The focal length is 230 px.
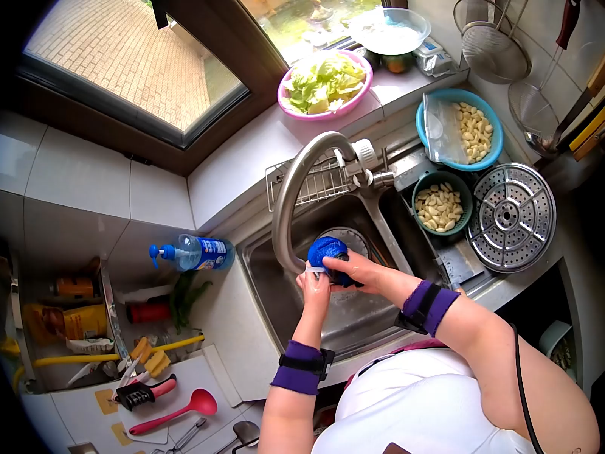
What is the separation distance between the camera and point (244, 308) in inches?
26.28

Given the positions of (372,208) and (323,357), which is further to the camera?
(372,208)

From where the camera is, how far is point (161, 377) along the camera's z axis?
1.566 ft

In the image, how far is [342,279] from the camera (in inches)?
17.72

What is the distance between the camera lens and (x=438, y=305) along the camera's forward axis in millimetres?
310

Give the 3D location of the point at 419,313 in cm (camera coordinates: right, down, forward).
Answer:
(19.4, 14.8, 33.8)

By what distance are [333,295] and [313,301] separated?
352mm

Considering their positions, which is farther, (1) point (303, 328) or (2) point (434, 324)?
(1) point (303, 328)

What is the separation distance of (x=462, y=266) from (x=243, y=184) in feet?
1.96

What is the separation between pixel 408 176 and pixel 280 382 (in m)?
0.55

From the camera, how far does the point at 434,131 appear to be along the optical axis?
1.447 feet

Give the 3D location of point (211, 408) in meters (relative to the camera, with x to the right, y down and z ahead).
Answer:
(-0.282, 0.510, 0.478)

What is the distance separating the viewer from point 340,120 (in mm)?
503

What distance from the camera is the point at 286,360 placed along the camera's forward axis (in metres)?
0.39

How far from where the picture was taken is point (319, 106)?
0.46 metres

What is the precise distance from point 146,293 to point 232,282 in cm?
39.9

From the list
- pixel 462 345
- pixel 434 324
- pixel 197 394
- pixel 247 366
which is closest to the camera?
pixel 462 345

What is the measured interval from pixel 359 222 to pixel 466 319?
53.2 cm

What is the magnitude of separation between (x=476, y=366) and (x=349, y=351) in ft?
1.21

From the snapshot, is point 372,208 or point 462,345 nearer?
point 462,345

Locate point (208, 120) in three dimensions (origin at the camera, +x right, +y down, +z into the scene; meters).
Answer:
(-0.280, -0.303, 0.585)

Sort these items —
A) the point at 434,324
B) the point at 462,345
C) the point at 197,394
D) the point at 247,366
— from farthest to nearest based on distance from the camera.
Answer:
the point at 247,366, the point at 197,394, the point at 434,324, the point at 462,345

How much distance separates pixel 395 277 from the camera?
384mm
